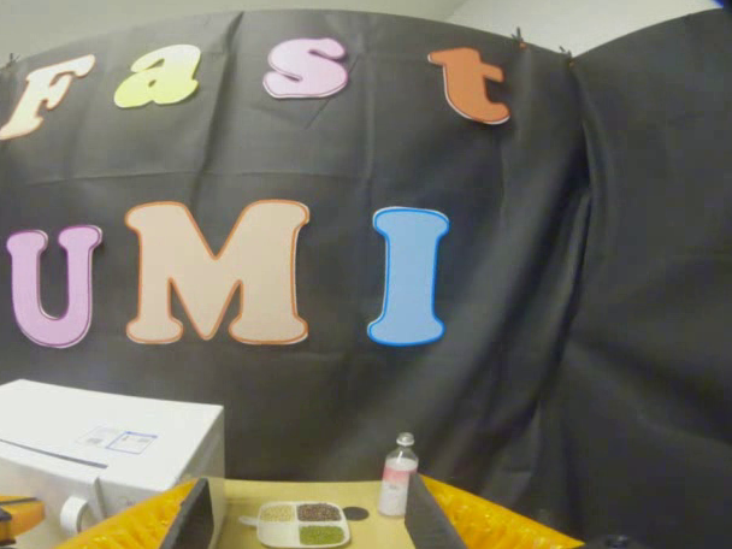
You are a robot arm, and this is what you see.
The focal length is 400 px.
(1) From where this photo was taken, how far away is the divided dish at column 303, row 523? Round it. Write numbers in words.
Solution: Twenty-one inches
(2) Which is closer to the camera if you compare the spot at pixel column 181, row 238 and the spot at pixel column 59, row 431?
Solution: The spot at pixel column 59, row 431
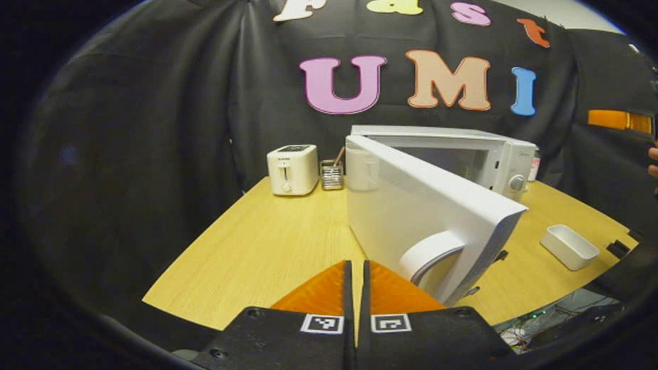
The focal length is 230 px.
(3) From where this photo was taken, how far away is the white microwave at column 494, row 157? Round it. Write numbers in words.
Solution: Fifteen inches
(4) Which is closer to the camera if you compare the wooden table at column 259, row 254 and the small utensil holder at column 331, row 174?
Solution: The wooden table
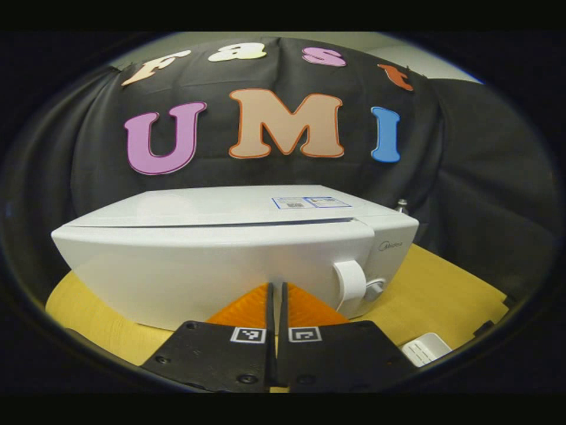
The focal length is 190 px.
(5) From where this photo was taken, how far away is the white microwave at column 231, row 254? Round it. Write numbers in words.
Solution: Five inches
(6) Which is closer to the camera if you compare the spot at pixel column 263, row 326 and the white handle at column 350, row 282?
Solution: The spot at pixel column 263, row 326
